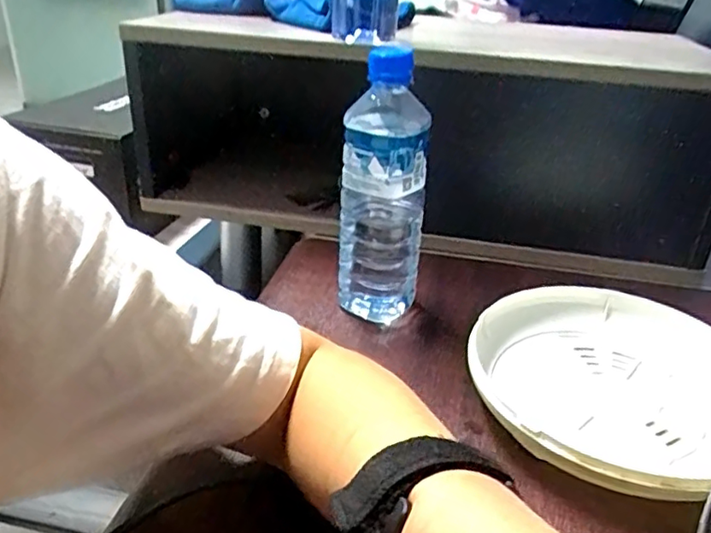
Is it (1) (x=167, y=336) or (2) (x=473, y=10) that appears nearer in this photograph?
(1) (x=167, y=336)

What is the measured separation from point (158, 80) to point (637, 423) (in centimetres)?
57.6

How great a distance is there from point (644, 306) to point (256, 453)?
1.132ft

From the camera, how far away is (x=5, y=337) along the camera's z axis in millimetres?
237

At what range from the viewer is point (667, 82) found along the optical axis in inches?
21.18

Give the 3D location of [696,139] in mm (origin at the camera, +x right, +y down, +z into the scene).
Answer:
(351, -131, 625)

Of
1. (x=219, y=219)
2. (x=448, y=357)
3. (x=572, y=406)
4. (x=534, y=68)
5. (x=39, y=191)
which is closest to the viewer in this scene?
(x=39, y=191)

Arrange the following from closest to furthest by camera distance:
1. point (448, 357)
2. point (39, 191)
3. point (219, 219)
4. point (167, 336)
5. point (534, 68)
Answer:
point (39, 191) < point (167, 336) < point (448, 357) < point (534, 68) < point (219, 219)

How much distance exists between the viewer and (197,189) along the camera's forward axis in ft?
2.324

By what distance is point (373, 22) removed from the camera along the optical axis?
0.577 metres

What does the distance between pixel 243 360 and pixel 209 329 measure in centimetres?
2.3

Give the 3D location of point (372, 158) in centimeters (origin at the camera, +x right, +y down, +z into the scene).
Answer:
(1.2, -8.0, 45.1)

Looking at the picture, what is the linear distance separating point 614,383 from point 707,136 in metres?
0.321

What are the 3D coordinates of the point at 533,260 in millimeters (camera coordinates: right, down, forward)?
(185, -6, 630)

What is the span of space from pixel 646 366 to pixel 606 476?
153mm

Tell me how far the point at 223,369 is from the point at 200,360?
0.012m

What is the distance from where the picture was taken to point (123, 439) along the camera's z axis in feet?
0.932

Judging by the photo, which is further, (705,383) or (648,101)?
(648,101)

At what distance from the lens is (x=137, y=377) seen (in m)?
0.272

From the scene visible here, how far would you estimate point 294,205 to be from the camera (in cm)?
69.1

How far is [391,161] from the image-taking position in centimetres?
45.6

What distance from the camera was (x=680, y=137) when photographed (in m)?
0.633
